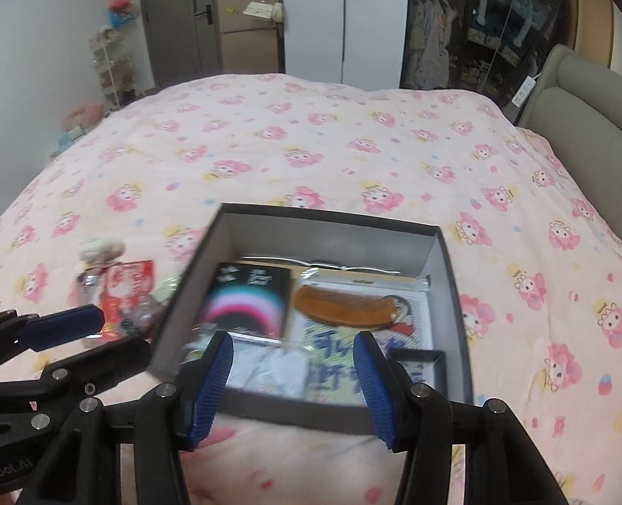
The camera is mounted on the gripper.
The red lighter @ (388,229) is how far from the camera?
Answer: I can't spot any red lighter.
